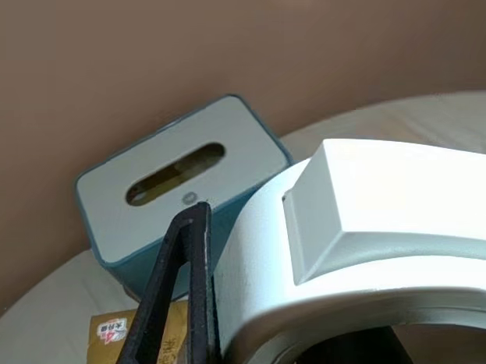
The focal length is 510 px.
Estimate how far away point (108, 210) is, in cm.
42.2
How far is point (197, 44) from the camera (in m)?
0.417
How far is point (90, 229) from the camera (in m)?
0.417
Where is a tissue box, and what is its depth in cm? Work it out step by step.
Pixel: (214, 153)
Opposite edges: (93, 249), (279, 143)
Span in pixels = √((279 - 93)² + (249 - 143)²) = 214 px
Actual span ≈ 17.0 cm
Depth = focal length × actual span / span in pixels = 510 × 17.0 / 214 = 40.5 cm
